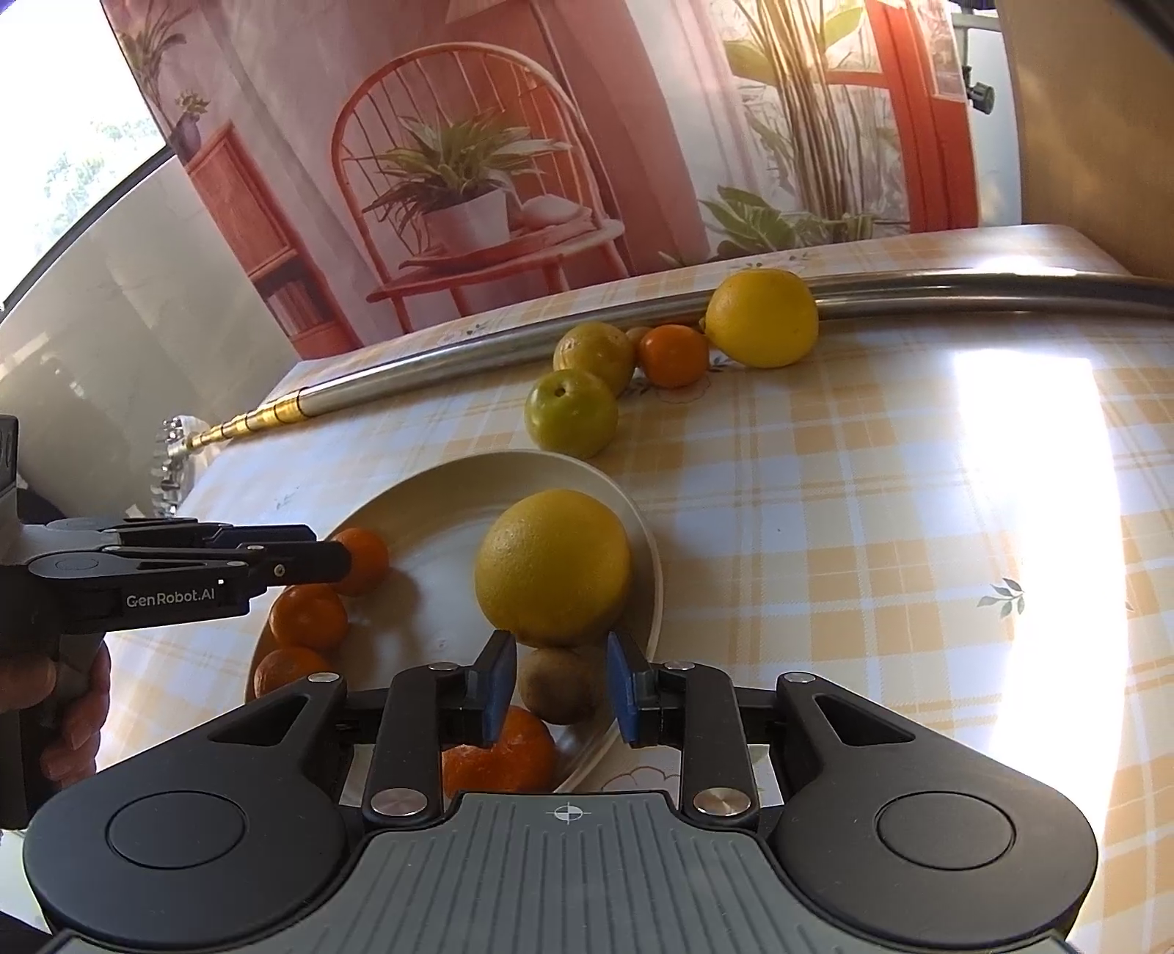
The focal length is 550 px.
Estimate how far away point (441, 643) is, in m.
0.232
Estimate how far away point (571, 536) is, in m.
0.180
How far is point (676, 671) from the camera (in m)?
0.098
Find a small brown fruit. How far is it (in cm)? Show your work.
Position in the image: (560, 682)
Edges: (559, 649), (559, 724)
Size in pixels = 724 − 649 = 75 px
Physical size ≈ 2.5 cm
Depth = focal length × physical size / size in pixels = 550 × 2.5 / 75 = 18.3 cm
